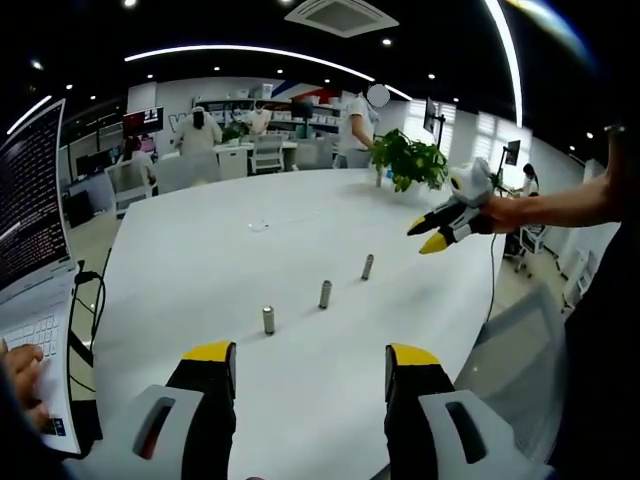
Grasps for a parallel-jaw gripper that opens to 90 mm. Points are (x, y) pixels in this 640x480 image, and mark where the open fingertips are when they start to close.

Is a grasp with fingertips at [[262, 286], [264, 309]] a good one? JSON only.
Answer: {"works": false, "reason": "misses"}

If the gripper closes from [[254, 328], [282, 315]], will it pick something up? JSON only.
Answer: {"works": true}

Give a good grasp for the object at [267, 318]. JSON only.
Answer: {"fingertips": [[254, 317], [285, 327]]}

